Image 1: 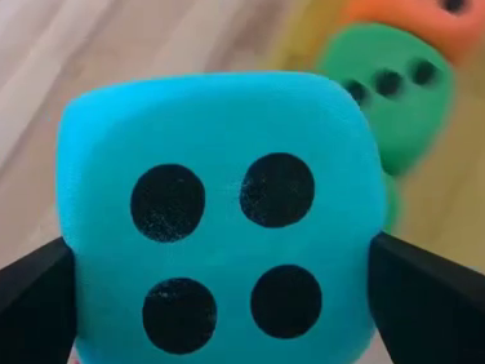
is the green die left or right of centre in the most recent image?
right

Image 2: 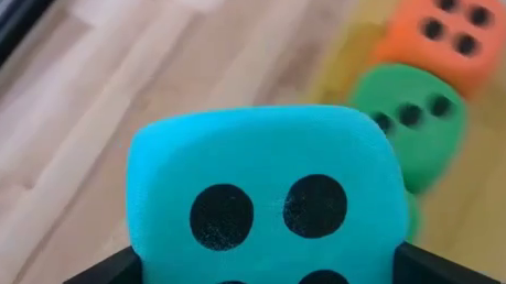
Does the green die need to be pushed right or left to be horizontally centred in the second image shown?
left

